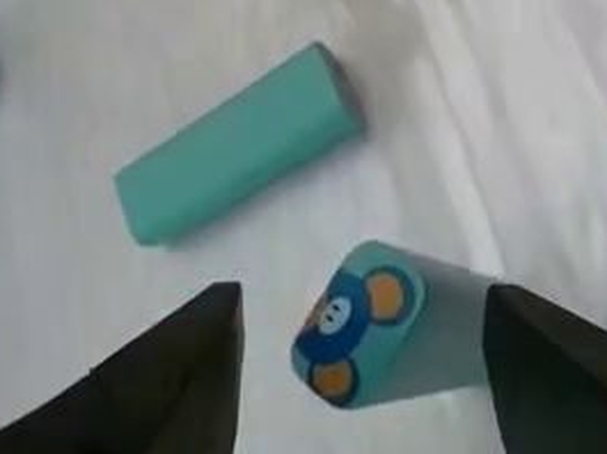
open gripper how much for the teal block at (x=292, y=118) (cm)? About 2.5 cm
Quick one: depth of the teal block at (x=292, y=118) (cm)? About 19.3 cm
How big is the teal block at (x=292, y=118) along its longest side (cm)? About 7.3 cm
